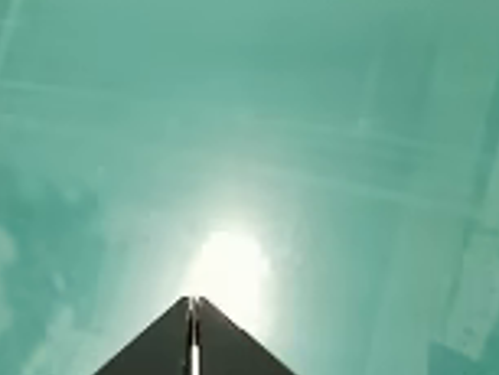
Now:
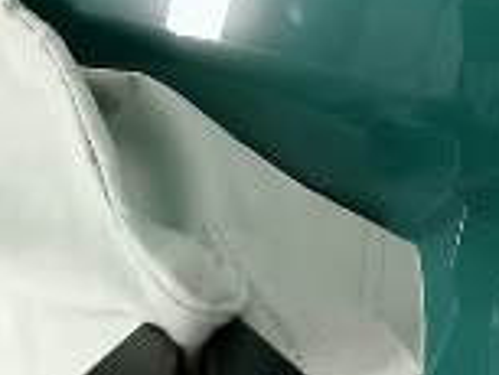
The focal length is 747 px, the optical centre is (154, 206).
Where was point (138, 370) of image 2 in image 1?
on the gripper
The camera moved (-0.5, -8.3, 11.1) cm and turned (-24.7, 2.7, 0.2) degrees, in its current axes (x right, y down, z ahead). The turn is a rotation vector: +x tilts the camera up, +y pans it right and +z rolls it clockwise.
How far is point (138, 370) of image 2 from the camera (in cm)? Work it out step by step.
In image 1: it moves with the camera, so can't triangulate
Depth ≈ 12.6 cm
